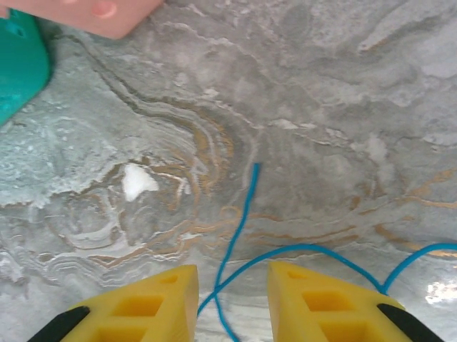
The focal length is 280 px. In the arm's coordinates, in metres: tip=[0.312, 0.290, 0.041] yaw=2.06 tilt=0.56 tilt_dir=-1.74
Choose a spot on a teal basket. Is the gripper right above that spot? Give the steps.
Teal basket: at (24, 60)
Going straight down, the gripper lands at: (258, 250)
Error right in the picture ≈ -0.104 m
Error up in the picture ≈ 0.085 m
Picture right, in the arm's axes = (cos(yaw), sin(yaw)) = (cos(2.06), sin(2.06)) = (-0.470, 0.883)
Picture up, in the arm's axes = (-sin(yaw), cos(yaw)) = (-0.883, -0.470)
Move = error right × picture right + error up × picture up = -0.104 × (-0.470, 0.883) + 0.085 × (-0.883, -0.470) = (-0.026, -0.132) m
New position = tip + move = (0.312, 0.290) + (-0.026, -0.132) = (0.286, 0.158) m
Length of the move = √((-0.026)² + (-0.132)²) = 0.135 m
Lined up (within 0.02 m)? 0.135 ≥ 0.02, so no
